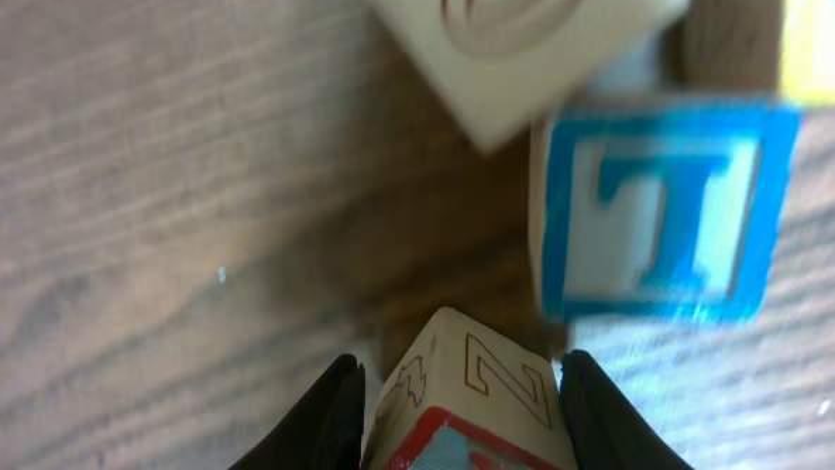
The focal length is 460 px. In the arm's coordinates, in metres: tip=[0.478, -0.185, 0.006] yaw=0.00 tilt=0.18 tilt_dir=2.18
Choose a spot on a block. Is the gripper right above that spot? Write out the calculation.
Block: at (659, 175)
Going straight down, the gripper lands at: (448, 379)
Error right in the picture ~ 0.029 m
Error up in the picture ~ 0.049 m
Picture right, in the arm's axes = (cos(yaw), sin(yaw)) = (cos(0.00), sin(0.00)) = (1.000, 0.000)
Picture up, in the arm's axes = (-sin(yaw), cos(yaw)) = (0.000, 1.000)
Move = error right * picture right + error up * picture up = 0.029 * (1.000, 0.000) + 0.049 * (0.000, 1.000) = (0.029, 0.049) m
Goal = tip + move = (0.478, -0.185) + (0.029, 0.049) = (0.507, -0.136) m
Distance to move = sqrt(0.029**2 + 0.049**2) = 0.057 m
Lined up (within 0.02 m)? 0.057 >= 0.02, so no
